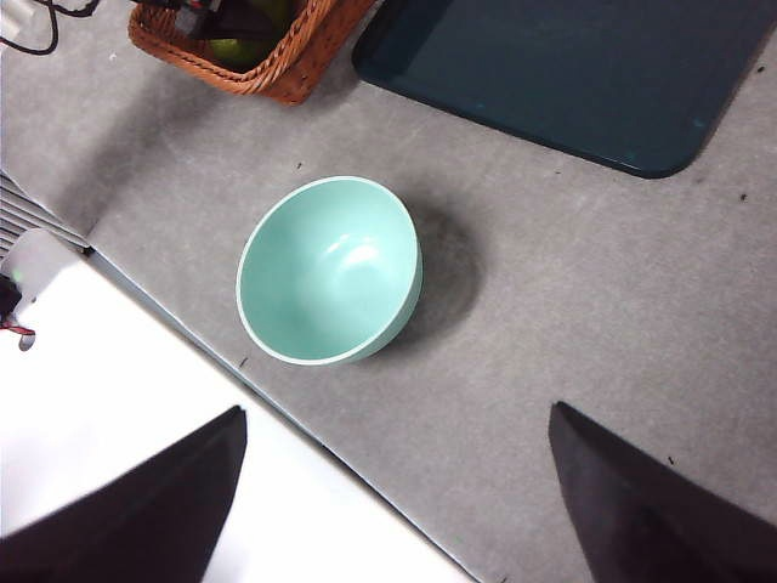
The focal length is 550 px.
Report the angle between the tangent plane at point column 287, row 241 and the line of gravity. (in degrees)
around 16°
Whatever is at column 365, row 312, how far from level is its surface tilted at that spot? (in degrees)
around 8°
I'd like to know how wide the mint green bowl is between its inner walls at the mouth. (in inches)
around 4.4 inches
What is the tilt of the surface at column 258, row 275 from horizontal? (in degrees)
around 73°
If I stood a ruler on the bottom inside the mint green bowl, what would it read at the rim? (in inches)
around 2.1 inches
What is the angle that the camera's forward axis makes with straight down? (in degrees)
around 29°
